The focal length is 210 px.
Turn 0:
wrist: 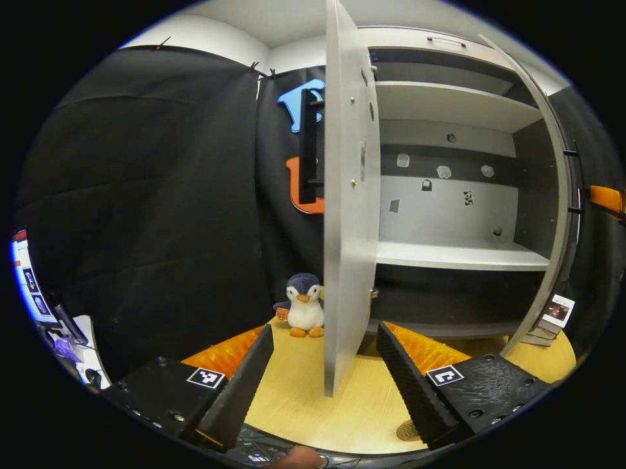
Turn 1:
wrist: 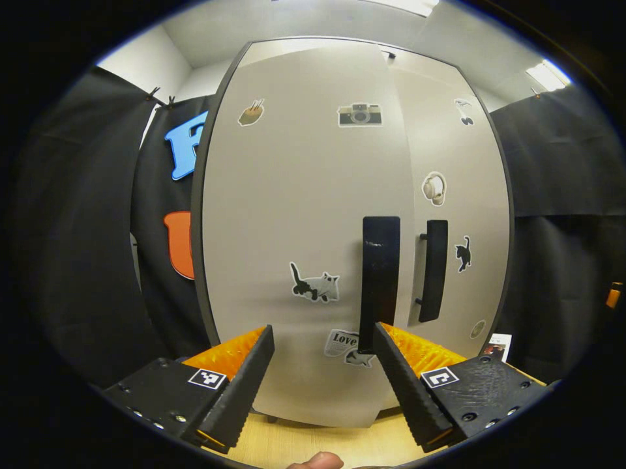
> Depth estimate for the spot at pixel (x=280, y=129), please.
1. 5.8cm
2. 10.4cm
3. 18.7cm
3. 18.7cm
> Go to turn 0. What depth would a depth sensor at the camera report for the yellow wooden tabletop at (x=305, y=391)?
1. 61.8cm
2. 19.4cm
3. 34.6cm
3. 34.6cm
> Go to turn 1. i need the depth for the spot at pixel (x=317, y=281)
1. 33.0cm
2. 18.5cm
2. 18.5cm
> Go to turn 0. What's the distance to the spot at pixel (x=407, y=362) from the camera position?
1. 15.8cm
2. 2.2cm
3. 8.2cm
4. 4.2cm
3. 8.2cm
